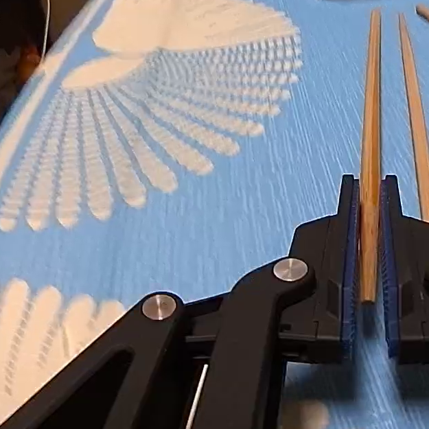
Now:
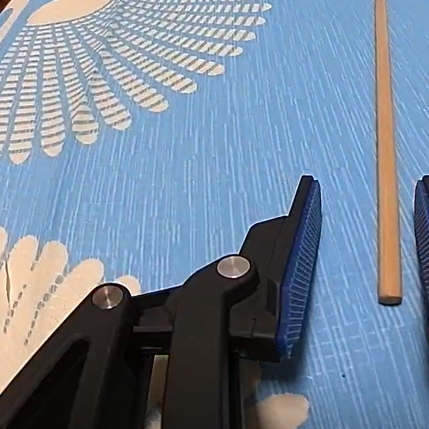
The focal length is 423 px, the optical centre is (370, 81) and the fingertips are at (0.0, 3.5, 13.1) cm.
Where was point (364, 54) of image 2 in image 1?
[396, 104]
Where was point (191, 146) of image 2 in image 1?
[240, 205]
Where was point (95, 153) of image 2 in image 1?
[145, 215]
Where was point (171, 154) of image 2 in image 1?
[220, 214]
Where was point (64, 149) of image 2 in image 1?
[112, 212]
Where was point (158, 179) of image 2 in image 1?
[211, 238]
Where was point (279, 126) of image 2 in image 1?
[323, 181]
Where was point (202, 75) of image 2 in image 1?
[243, 135]
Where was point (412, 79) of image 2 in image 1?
out of view
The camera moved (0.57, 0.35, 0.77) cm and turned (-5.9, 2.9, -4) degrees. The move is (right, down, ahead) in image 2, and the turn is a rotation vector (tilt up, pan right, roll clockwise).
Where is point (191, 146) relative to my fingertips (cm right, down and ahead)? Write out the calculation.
Match in image 1: (240, 205)
Lens distortion: too large to triangulate
Depth by eye ≈ 14.3 cm
Right of the camera ≈ -6.5 cm
Down from the camera ≈ 2.4 cm
Offset = (right, down, depth) - fingertips = (-6.5, 2.4, 14.3) - (0.0, 3.5, 13.1) = (-6.5, -1.1, 1.2) cm
Between the fingers? no
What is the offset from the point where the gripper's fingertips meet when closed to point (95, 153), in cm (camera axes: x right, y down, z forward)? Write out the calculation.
Match in image 1: (145, 215)
Lens distortion: too large to triangulate
Depth by eye ≈ 13.0 cm
Right of the camera ≈ -10.1 cm
Down from the camera ≈ 2.7 cm
Offset = (right, down, depth) - fingertips = (-10.1, 2.7, 13.0) - (0.0, 3.5, 13.1) = (-10.1, -0.8, -0.1) cm
Between the fingers? no
